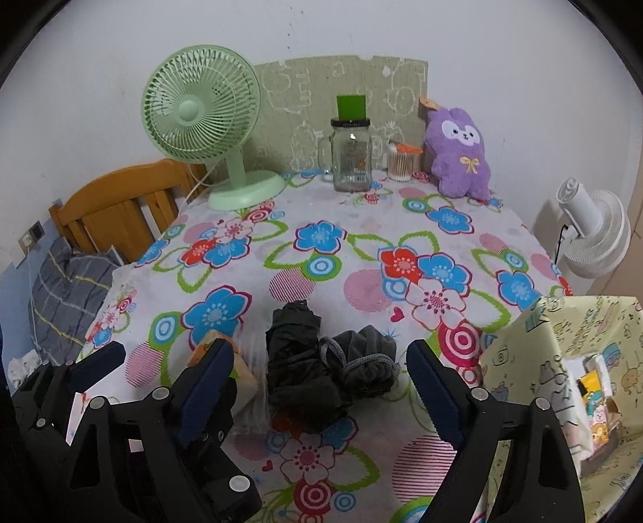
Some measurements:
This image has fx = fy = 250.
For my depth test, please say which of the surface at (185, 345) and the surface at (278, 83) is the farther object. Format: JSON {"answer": "surface at (278, 83)"}
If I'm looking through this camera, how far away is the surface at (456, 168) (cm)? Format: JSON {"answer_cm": 38.9}
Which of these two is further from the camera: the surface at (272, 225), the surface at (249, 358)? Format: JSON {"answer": "surface at (272, 225)"}
